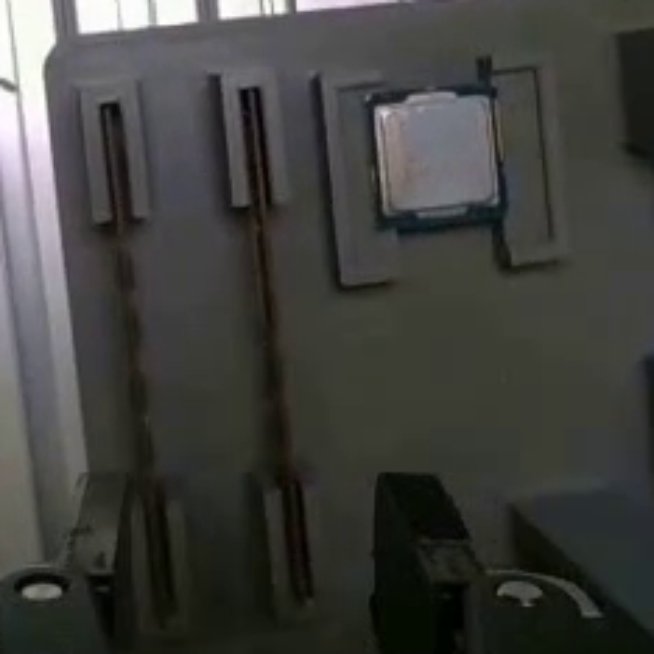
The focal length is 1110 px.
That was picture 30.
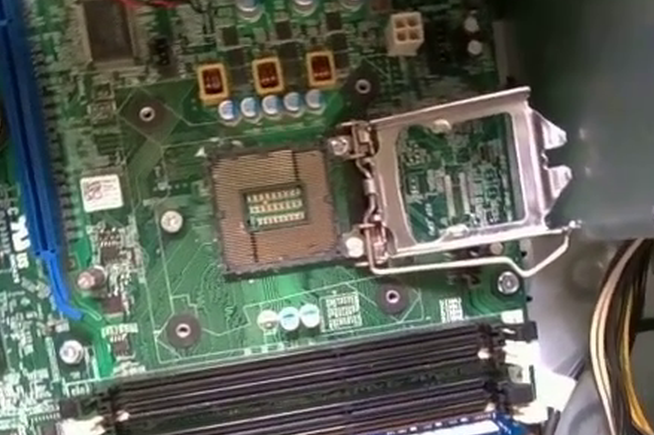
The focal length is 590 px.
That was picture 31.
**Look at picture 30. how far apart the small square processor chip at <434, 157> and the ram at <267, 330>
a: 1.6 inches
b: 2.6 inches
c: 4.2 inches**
b

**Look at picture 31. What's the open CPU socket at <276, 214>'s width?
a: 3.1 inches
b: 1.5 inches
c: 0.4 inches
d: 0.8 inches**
b

